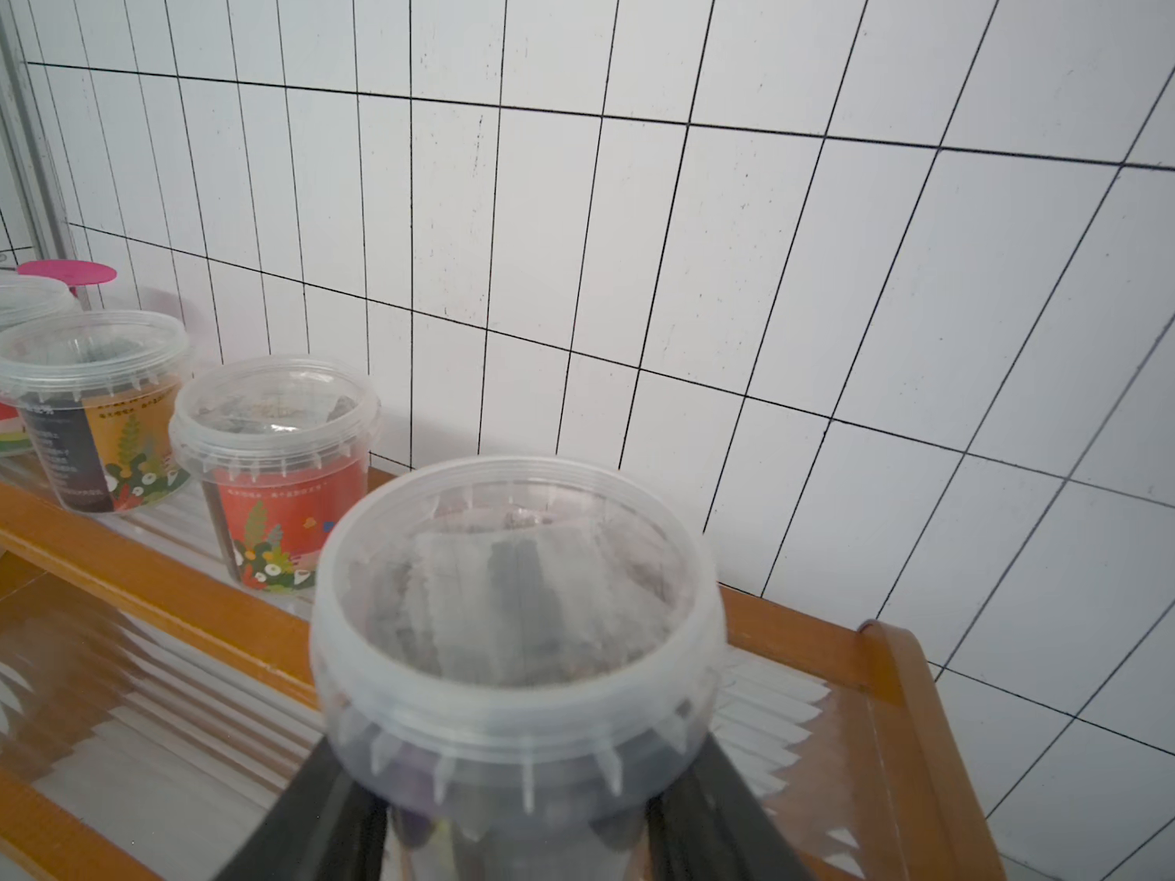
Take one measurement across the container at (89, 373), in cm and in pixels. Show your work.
Real span ≈ 8.3 cm
Edges: (86, 312), (86, 512)
Span in pixels = 512 - 312 = 200 px
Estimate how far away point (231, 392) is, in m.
0.194
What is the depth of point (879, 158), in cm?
30.2
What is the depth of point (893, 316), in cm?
32.7
